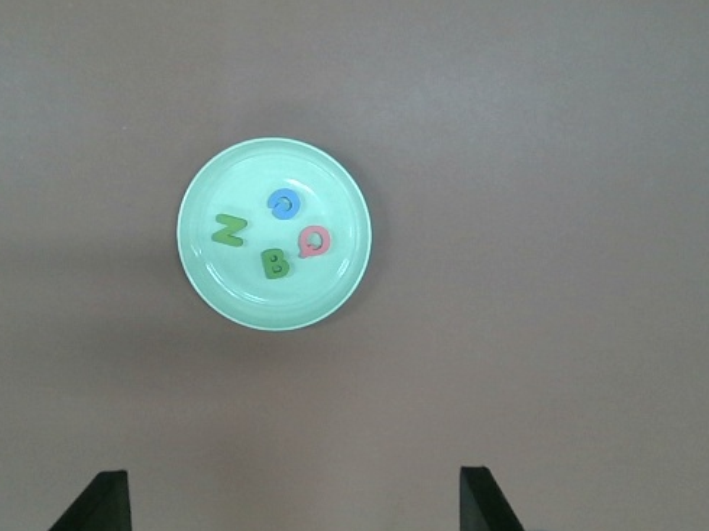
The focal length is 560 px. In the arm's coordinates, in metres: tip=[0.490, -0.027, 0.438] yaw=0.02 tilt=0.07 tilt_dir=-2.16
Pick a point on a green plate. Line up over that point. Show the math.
Green plate: pixel (275, 217)
Where the gripper would land: (334, 257)
Offset right in the picture ≈ -0.062 m
Offset up in the picture ≈ 0.043 m
Picture right, in the arm's axes = (cos(yaw), sin(yaw)) = (cos(0.02), sin(0.02)) = (1.000, 0.020)
Picture up, in the arm's axes = (-sin(yaw), cos(yaw)) = (-0.020, 1.000)
Move = offset right × picture right + offset up × picture up = -0.062 × (1.000, 0.020) + 0.043 × (-0.020, 1.000) = (-0.063, 0.042) m
New position = tip + move = (0.490, -0.027) + (-0.063, 0.042) = (0.427, 0.015) m
Distance to move = √((-0.063)² + 0.042²) = 0.076 m
Lined up before the move (within 0.02 m)? 0.076 ≥ 0.02, so no
